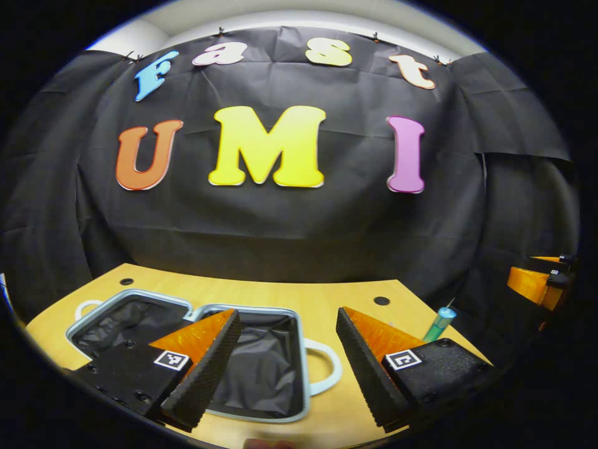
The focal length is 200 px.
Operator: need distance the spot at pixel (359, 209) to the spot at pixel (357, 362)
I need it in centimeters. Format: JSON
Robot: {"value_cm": 52.3}
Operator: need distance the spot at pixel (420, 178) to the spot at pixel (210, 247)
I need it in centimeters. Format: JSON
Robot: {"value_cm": 71.5}
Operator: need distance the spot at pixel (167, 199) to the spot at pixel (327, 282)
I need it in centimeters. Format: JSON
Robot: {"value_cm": 59.2}
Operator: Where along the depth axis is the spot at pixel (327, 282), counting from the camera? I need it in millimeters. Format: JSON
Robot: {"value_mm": 602}
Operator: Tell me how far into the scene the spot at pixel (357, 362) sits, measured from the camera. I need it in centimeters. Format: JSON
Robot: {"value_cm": 7.7}
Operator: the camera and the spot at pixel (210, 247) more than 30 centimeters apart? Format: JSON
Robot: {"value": true}
